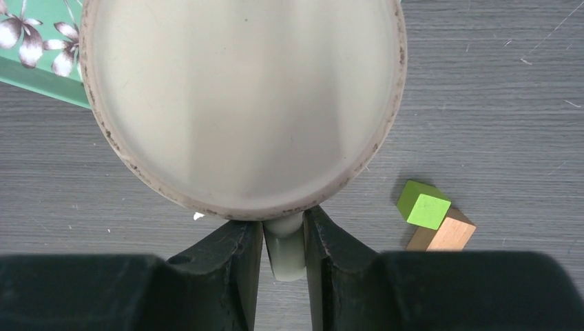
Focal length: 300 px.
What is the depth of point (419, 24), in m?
0.19
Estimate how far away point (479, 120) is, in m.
0.21
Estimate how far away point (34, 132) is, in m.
0.23
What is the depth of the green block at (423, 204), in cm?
22.9
